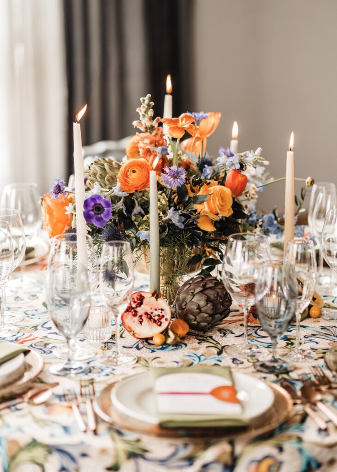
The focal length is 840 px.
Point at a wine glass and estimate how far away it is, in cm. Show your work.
Position in the image: (244, 281)
Edge pixels: (243, 358), (244, 233)
Size in the image = sqrt((244 - 243)**2 + (358 - 233)**2) = 125 px
Actual size ~ 23.4 cm
Distance from the camera = focal length * actual size / size in the image = 840 * 23.4 / 125 = 157.2 cm
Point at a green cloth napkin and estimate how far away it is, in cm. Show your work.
Position in the image: (201, 417)
Edge pixels: (152, 377), (245, 426)
Size in the image = sqrt((245 - 152)**2 + (426 - 377)**2) = 105 px
Actual size ~ 15.8 cm
Distance from the camera = focal length * actual size / size in the image = 840 * 15.8 / 105 = 126.4 cm
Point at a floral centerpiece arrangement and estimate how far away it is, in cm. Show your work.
Position in the image: (181, 195)
Edge pixels: (44, 206), (302, 195)
Size in the image = sqrt((302 - 44)**2 + (206 - 195)**2) = 258 px
Actual size ~ 55.1 cm
Distance from the camera = focal length * actual size / size in the image = 840 * 55.1 / 258 = 179.4 cm
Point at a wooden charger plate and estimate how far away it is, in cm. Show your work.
Position in the image: (224, 433)
Edge pixels: (103, 418), (286, 417)
Size in the image = sqrt((286 - 103)**2 + (418 - 417)**2) = 183 px
Actual size ~ 28.1 cm
Distance from the camera = focal length * actual size / size in the image = 840 * 28.1 / 183 = 129.0 cm
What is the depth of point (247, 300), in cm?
156.6
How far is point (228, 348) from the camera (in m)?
1.593
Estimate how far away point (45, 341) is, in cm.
164.5
